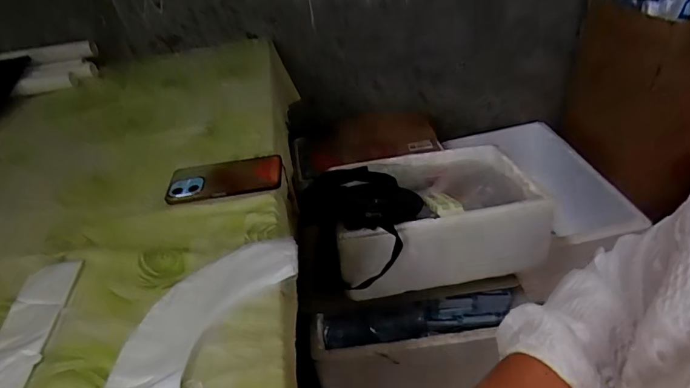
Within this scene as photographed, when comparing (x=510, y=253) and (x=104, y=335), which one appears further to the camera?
(x=510, y=253)

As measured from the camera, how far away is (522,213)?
79.5 centimetres

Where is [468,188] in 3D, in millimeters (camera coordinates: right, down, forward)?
(273, -13, 952)

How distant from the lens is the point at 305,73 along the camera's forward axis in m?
1.207

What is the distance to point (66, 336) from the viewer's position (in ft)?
1.440

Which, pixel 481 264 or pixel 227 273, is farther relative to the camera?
pixel 481 264

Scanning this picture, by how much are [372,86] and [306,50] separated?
11.58 inches

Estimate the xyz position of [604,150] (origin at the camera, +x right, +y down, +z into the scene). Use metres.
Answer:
(0.722, -0.122, 1.198)

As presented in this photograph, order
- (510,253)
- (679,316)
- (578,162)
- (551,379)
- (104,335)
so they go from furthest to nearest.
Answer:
(578,162) → (510,253) → (104,335) → (551,379) → (679,316)

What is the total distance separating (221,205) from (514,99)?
4.331 feet

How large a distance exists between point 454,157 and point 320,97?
50.4 cm

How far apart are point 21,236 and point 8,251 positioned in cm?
2.6

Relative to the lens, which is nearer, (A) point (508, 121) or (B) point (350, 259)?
(B) point (350, 259)

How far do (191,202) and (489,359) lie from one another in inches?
24.62

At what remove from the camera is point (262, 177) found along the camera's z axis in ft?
1.992

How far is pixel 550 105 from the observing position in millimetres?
1660

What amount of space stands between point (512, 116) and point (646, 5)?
1.846 feet

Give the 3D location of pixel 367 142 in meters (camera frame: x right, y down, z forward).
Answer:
(0.064, -0.144, 1.212)

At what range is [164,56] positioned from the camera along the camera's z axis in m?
1.023

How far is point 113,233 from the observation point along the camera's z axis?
554 mm

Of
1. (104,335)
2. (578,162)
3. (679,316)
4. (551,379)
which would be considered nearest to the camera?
(679,316)

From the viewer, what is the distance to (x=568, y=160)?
1.216 metres

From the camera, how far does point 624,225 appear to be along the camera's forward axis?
103.4 cm
